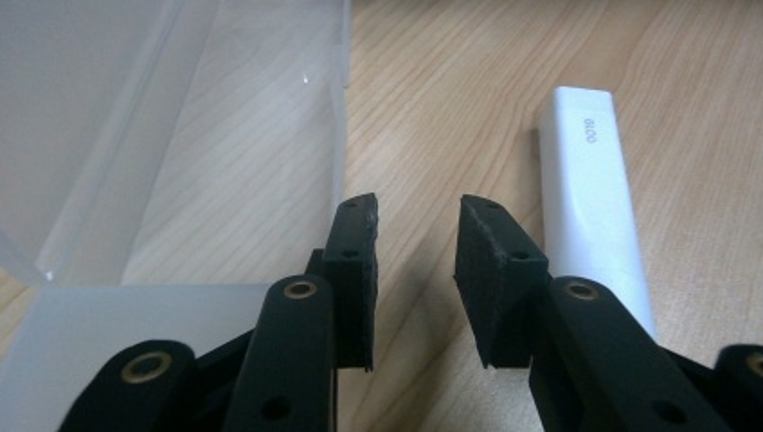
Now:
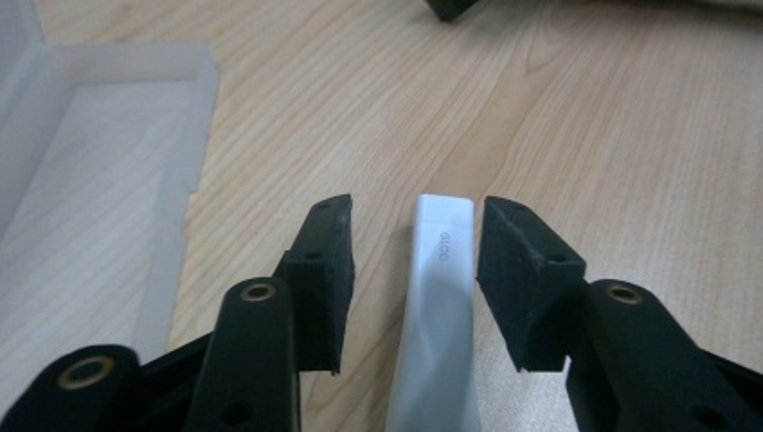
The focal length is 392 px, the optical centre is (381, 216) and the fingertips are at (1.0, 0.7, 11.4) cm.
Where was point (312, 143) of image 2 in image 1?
[425, 55]
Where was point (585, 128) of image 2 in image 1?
[710, 44]
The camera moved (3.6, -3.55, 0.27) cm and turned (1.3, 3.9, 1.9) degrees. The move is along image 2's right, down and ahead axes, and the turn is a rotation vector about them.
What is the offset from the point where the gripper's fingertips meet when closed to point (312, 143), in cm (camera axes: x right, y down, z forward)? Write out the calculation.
In image 1: (425, 55)
Lens distortion: small
Without the rotation = (425, 55) rotated by (-1.3, -3.9, -1.9) degrees = (393, 65)
Parallax in x = 393 − 312 = 81 px
Pixels from centre = 393 − 381 = 12 px
Depth = (focal length × move right − pixels from centre × move ahead) / parallax = (392 × 3.6 − 12 × 0.27) / 81 = (1411.2 − 3.24) / 81 = 1407.96 / 81 = 17.4 cm
Right of the camera = (x − centre x) × depth / focal length = (312 − 381) × 17.4 / 392 = -3.1 cm
Down from the camera = (y − centre y) × depth / focal length = (143 − 216) × 17.4 / 392 = -3.2 cm
From the fingertips = (right, down, depth) − fingertips = (-3.1, -3.2, 17.4) − (1.0, 0.7, 11.4) = (-4.1, -3.9, 6.0) cm
Would the fingertips close on that exact spot? no
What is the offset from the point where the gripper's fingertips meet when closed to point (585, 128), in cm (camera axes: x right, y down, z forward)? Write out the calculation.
In image 1: (710, 44)
Lens distortion: small
Without the rotation = (710, 44) rotated by (-1.3, -3.9, -1.9) degrees = (659, 53)
Parallax in y = 53 − 128 = -75 px
Pixels from centre = 53 − 216 = -163 px
Depth = (focal length × move down − pixels from centre × move ahead) / parallax = (392 × (-3.55) − (-163) × 0.27) / (-75) = (-1391.6 − (-44.01)) / (-75) = -1347.59 / (-75) = 18.0 cm
Right of the camera = (x − centre x) × depth / focal length = (585 − 381) × 18.0 / 392 = 9.4 cm
Down from the camera = (y − centre y) × depth / focal length = (128 − 216) × 18.0 / 392 = -4.0 cm
From the fingertips = (right, down, depth) − fingertips = (9.4, -4.0, 18.0) − (1.0, 0.7, 11.4) = (8.4, -4.7, 6.6) cm
Would the fingertips close on that exact spot? no
